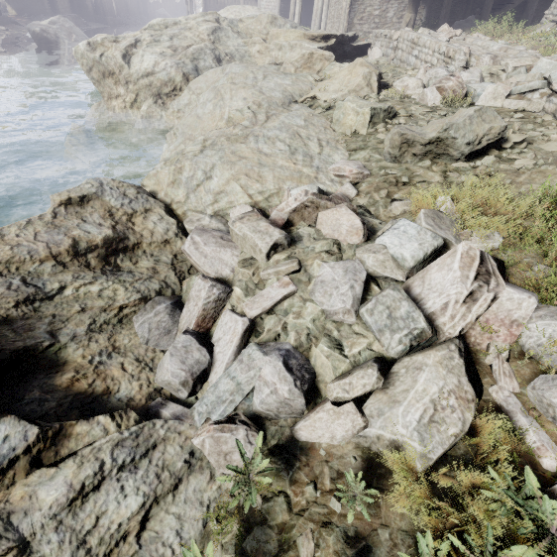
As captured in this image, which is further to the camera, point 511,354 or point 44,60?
point 44,60

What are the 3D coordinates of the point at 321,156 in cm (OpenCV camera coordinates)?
(62, -179, 454)

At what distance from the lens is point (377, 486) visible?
1907 mm

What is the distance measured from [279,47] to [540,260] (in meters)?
10.6

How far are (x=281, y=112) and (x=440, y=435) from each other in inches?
232

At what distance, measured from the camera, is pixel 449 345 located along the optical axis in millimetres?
2156

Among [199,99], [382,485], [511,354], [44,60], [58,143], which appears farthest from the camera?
[44,60]

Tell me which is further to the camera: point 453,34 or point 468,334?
point 453,34

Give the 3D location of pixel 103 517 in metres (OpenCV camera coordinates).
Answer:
(-1.04, 1.41, 1.91)

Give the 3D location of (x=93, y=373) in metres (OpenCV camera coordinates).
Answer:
(-1.53, 0.77, 2.59)

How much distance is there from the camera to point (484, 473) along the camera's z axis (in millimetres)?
1630

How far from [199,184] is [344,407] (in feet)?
10.5

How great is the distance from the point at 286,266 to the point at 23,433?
7.19 feet

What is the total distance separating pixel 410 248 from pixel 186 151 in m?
3.44

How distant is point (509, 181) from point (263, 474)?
12.1ft

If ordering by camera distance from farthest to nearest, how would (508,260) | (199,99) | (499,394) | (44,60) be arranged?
1. (44,60)
2. (199,99)
3. (508,260)
4. (499,394)

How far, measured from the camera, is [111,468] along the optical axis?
2.00 m

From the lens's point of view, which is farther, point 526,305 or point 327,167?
point 327,167

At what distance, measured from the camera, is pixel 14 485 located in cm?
190

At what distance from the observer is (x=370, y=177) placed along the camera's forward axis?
13.5ft

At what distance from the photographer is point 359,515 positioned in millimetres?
1830

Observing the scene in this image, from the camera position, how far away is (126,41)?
9211 millimetres

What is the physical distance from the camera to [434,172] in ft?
12.5
